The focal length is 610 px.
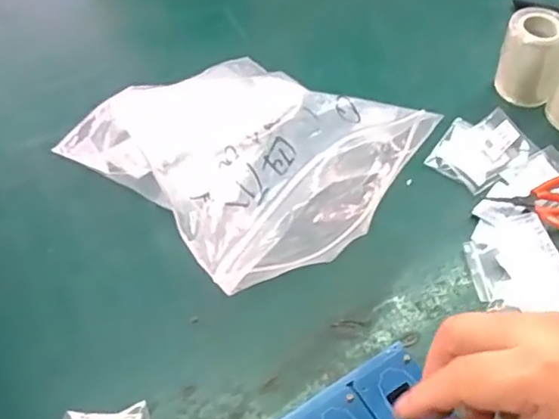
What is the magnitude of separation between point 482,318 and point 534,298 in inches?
5.44

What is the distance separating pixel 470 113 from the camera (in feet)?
1.63

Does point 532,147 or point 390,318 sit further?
point 532,147

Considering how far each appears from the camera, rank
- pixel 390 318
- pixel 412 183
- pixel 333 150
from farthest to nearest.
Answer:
pixel 412 183 → pixel 390 318 → pixel 333 150

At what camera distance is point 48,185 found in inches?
19.12

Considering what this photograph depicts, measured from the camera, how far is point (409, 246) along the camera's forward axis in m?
0.42

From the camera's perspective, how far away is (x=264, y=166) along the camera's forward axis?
335 mm

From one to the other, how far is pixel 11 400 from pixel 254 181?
0.19 m

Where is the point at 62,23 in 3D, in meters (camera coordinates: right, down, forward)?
(-0.186, -0.166, 0.607)

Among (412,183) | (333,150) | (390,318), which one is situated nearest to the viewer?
(333,150)

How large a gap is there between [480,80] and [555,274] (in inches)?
8.43

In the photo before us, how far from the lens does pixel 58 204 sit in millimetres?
472

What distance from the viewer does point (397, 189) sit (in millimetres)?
455

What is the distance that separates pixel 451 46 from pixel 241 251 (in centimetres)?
35.3

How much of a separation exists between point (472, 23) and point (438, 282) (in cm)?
30.8

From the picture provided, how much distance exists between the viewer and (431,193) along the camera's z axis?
44.9 cm

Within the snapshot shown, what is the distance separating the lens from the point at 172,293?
41.7 centimetres

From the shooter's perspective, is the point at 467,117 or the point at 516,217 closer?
the point at 516,217

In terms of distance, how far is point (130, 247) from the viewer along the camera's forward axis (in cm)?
44.0

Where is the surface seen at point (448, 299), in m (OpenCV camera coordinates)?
(0.116, 0.061, 0.394)

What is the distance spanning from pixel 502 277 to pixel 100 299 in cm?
26.5

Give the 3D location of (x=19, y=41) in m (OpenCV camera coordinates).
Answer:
(-0.217, -0.145, 0.594)
